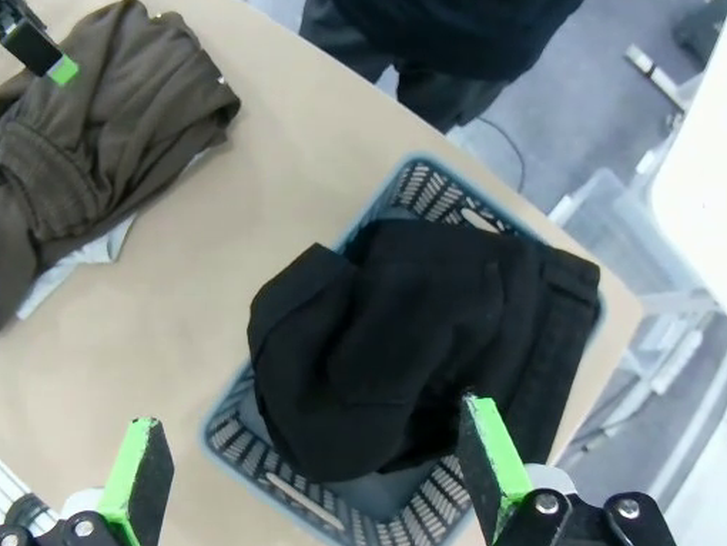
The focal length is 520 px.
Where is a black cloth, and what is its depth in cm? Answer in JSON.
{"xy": [371, 340], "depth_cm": 35.6}
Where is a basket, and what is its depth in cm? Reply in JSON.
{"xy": [399, 536], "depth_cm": 45.6}
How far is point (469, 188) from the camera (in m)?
0.416
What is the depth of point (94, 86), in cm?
43.3
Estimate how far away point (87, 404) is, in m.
0.498
